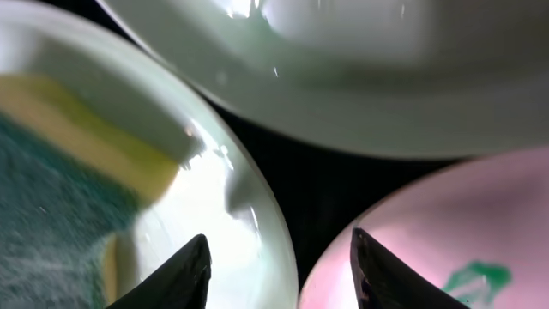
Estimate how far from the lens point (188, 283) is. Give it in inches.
approximately 2.9 in
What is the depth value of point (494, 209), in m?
approximately 0.089 m
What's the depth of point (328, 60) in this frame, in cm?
approximately 8.5 cm
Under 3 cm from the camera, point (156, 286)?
no
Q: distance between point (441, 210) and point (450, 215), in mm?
approximately 4 mm
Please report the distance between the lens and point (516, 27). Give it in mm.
approximately 76 mm
